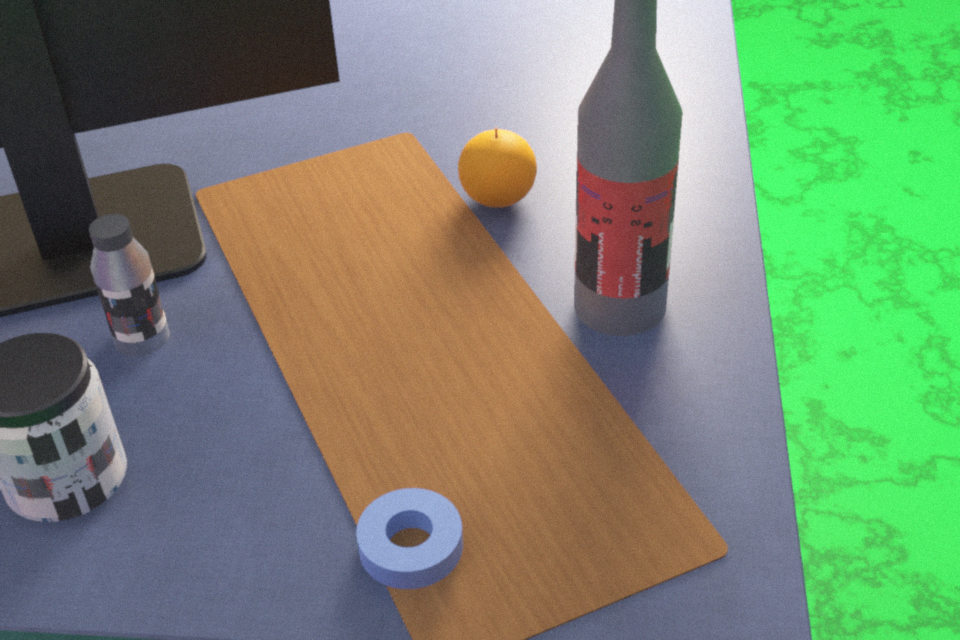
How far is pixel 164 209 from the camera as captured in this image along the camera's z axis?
3.710ft

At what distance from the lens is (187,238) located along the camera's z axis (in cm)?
109.7

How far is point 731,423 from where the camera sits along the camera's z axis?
922 mm

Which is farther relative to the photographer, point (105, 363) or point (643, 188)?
point (105, 363)

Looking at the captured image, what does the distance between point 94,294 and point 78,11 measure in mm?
234

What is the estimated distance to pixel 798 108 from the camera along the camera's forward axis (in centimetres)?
241.9

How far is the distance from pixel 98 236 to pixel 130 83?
0.547 feet

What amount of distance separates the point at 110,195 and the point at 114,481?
36.2 centimetres

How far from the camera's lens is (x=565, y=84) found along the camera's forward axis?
4.217 ft

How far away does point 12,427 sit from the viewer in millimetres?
809

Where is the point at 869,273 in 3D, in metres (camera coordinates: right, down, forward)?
(0.640, -0.076, 2.043)

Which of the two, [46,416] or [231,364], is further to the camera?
[231,364]

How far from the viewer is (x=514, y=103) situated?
4.139 ft

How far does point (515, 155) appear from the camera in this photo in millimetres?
1086

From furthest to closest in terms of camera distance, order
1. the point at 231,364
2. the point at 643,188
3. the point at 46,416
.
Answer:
the point at 231,364, the point at 643,188, the point at 46,416

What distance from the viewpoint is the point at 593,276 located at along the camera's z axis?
96.8 centimetres

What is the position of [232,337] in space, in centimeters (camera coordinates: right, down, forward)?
(-20.2, 1.4, 101.3)

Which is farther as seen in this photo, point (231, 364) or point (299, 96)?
point (299, 96)

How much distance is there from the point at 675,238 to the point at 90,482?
1.736ft

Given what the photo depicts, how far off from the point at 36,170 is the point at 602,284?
1.556 feet

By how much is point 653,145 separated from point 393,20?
605 mm

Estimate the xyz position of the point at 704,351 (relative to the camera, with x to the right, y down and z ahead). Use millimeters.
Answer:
(177, 25, 980)

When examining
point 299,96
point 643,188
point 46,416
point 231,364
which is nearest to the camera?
point 46,416
